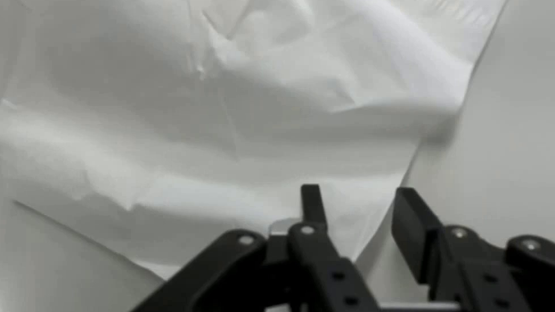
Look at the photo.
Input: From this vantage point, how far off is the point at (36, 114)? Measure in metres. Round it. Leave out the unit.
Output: 0.23
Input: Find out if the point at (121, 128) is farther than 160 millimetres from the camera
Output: Yes.
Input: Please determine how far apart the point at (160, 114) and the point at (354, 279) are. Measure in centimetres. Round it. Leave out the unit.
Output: 16
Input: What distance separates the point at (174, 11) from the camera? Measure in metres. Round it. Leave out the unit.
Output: 0.22
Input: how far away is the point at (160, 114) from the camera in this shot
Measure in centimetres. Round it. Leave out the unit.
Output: 22
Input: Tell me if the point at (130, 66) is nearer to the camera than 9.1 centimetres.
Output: No.
